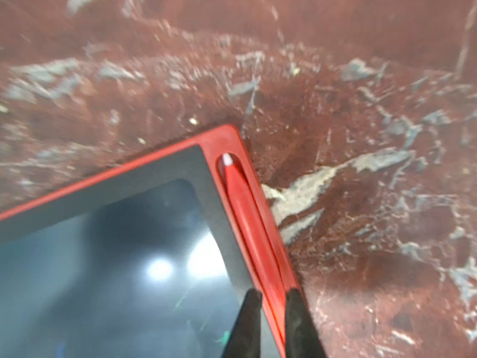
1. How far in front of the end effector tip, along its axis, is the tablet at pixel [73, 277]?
Close to 2.2 cm.
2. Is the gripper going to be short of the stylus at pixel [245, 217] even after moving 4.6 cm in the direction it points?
no
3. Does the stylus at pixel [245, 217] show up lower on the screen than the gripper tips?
No.
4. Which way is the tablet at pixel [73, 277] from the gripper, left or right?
It's left for the tablet at pixel [73, 277].
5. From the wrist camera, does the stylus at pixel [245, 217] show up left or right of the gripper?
Left.
